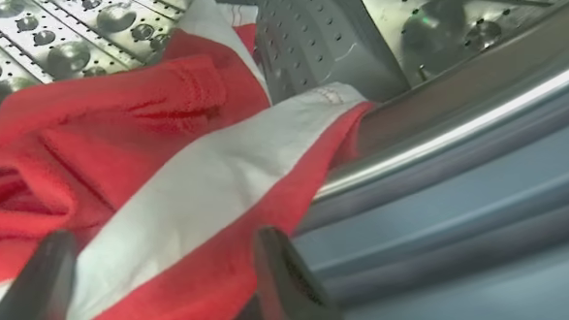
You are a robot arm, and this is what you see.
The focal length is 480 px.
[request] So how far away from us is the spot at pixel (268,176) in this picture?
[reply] Roughly 13.2 centimetres.
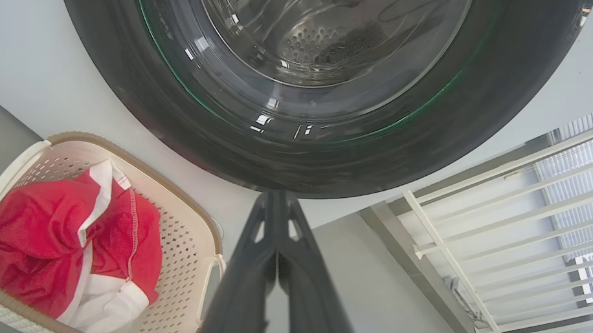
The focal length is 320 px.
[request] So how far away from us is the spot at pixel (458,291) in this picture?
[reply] Roughly 205.3 centimetres.
